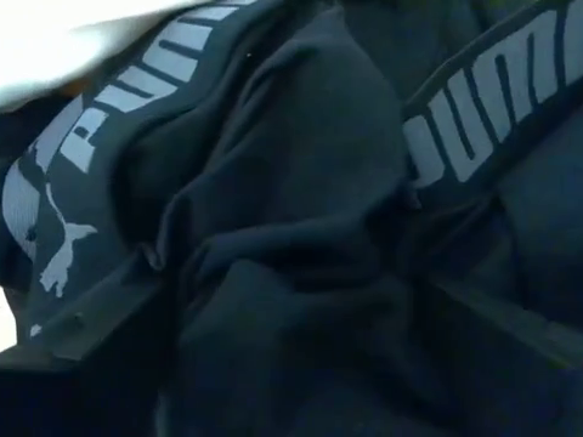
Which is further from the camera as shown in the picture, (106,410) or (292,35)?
(292,35)

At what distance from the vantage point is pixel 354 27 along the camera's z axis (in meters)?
0.097

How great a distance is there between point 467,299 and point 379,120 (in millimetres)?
42

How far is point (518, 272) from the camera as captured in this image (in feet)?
0.297

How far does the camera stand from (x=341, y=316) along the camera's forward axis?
3.28 inches

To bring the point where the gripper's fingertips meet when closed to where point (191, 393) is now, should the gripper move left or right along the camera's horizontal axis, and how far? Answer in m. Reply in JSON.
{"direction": "left", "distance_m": 0.022}

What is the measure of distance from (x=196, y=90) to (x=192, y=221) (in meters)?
0.031

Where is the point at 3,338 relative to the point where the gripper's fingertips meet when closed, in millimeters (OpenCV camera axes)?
(-102, 22, 19)

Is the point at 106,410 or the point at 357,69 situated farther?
the point at 357,69

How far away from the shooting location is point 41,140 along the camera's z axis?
106 mm

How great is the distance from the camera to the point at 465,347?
0.083 meters

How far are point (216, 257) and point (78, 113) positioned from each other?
0.056 metres

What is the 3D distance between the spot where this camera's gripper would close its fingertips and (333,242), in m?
0.032

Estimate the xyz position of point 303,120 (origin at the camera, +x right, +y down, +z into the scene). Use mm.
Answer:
(2, -22, 88)

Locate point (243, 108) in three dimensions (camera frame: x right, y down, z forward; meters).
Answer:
(-0.011, -0.025, 0.088)

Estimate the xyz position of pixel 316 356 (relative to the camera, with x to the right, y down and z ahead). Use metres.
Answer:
(0.005, 0.029, 0.082)

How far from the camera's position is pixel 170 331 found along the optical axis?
92 millimetres

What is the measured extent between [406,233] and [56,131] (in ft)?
0.311

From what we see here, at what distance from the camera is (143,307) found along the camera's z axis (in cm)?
7.9

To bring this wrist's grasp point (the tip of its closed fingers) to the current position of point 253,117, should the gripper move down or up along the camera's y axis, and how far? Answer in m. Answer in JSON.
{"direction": "up", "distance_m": 0.043}

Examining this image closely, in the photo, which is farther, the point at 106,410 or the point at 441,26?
the point at 441,26

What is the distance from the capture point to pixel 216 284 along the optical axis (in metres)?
0.085

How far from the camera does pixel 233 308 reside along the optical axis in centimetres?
8.1

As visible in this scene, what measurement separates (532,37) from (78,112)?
4.37 inches

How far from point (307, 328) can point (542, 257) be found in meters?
0.053
